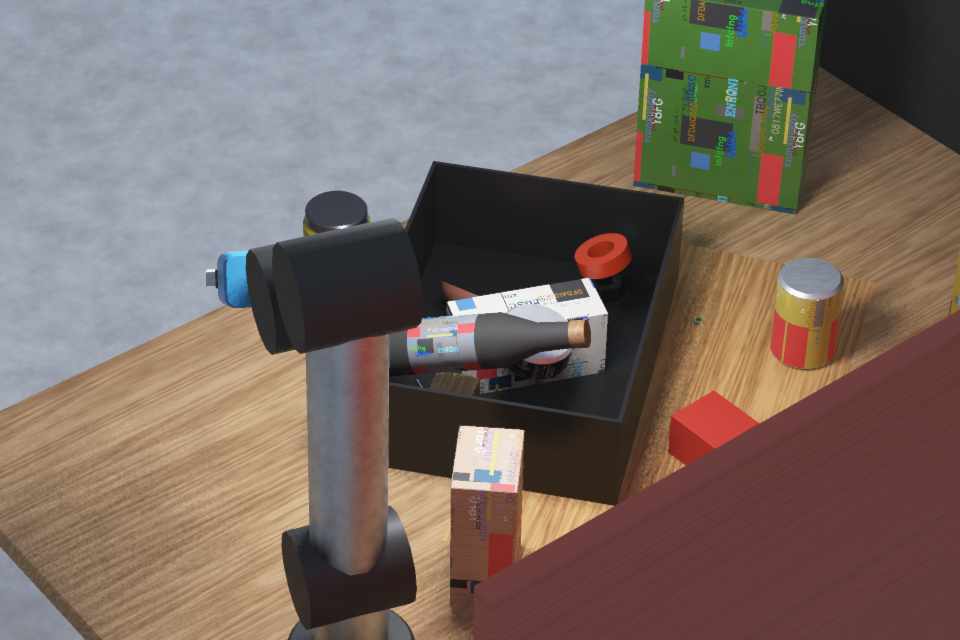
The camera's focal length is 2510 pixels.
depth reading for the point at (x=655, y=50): 3.00 m.
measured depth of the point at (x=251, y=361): 2.86 m.
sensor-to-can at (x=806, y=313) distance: 2.81 m.
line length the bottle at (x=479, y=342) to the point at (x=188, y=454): 0.35 m.
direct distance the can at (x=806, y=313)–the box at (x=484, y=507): 0.52 m.
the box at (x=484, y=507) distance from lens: 2.49 m.
